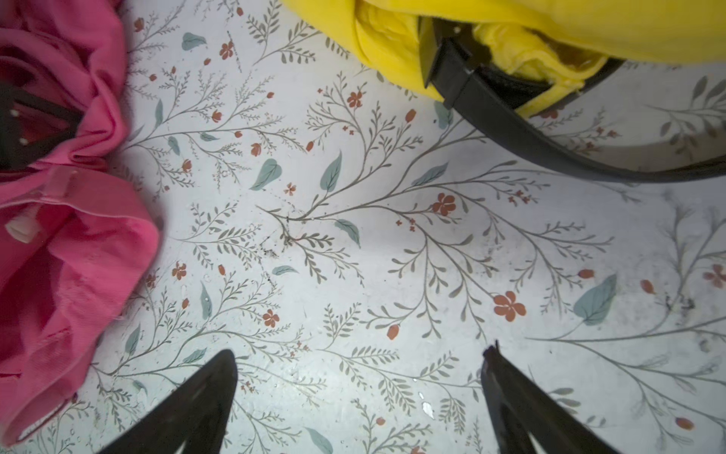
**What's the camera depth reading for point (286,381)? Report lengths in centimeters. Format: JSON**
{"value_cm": 20.7}

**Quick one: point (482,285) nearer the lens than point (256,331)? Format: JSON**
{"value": true}

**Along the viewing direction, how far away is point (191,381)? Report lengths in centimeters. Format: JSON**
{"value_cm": 7.6}

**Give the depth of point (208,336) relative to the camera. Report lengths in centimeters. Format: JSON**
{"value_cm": 22.9}

